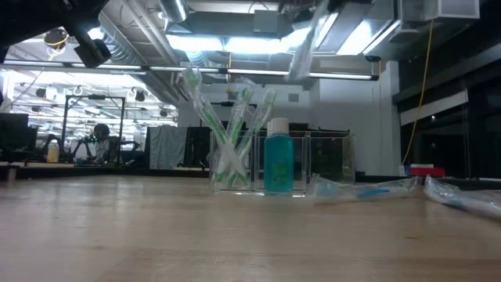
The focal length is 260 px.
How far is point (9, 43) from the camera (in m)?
0.367
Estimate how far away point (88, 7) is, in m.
0.337
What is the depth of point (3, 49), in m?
0.374
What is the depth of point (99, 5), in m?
0.343
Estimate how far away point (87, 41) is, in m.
0.376
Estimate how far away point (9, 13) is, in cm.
33.1
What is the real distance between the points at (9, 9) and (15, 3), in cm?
1.1
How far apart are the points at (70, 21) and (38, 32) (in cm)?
6.0
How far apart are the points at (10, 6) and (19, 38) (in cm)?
4.9
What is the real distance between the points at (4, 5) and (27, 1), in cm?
3.1
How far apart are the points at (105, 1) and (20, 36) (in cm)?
13.0
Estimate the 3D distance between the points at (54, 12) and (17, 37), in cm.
6.7
